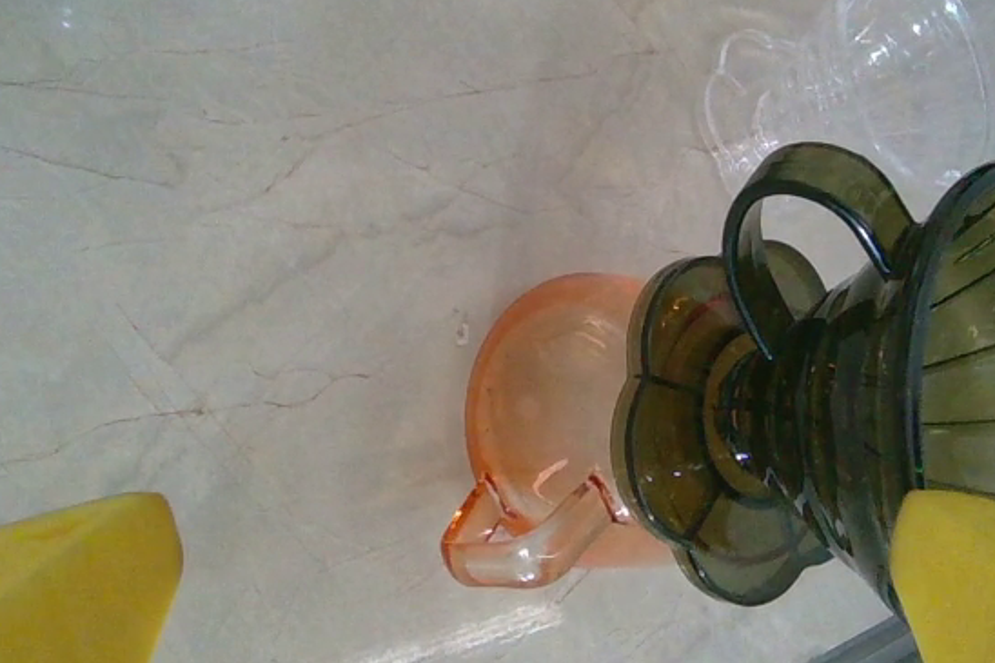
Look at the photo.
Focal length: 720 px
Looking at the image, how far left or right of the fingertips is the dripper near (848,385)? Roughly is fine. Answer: right 6 centimetres
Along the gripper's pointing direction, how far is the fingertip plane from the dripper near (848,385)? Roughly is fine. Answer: about 4 centimetres
